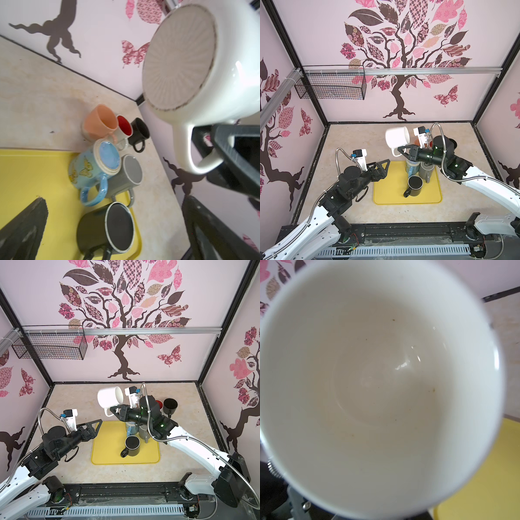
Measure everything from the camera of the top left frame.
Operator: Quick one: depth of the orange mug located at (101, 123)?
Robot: 416 millimetres
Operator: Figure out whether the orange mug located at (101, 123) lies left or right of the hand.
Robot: Left
